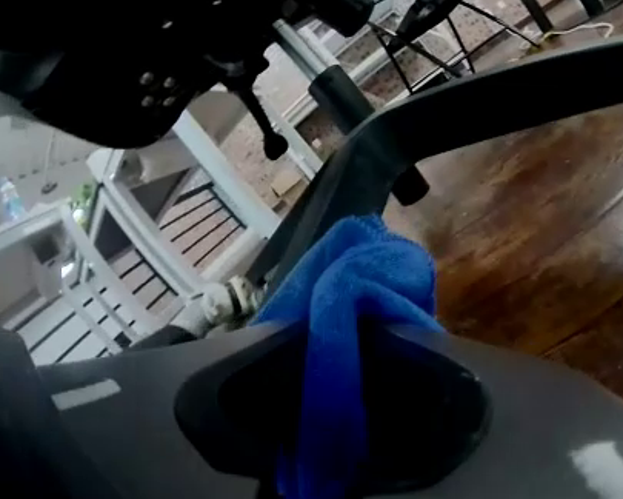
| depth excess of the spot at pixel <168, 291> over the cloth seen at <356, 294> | 2.021 m |
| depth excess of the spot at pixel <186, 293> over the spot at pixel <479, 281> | 0.818 m |
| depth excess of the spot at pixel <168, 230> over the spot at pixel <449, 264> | 2.225 m |
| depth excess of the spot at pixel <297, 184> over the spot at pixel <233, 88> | 1.998 m |
